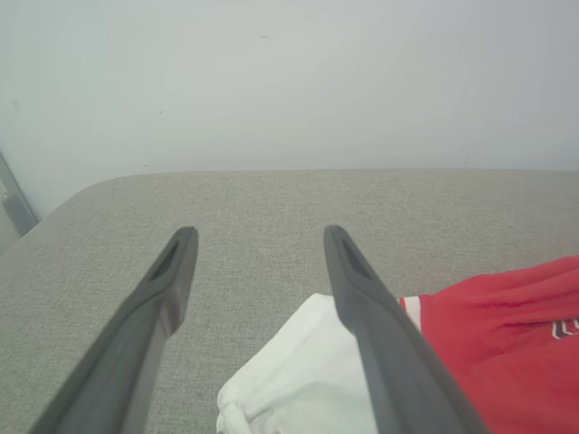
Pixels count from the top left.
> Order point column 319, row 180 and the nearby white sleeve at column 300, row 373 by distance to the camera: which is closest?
Going with the nearby white sleeve at column 300, row 373.
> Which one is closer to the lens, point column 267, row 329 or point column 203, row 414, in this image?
Point column 203, row 414 is the nearer one.
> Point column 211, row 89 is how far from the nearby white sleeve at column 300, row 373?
0.515 meters or so.
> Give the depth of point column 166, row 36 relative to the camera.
I'd estimate 0.522 meters.
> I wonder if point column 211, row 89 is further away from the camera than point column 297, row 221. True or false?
True
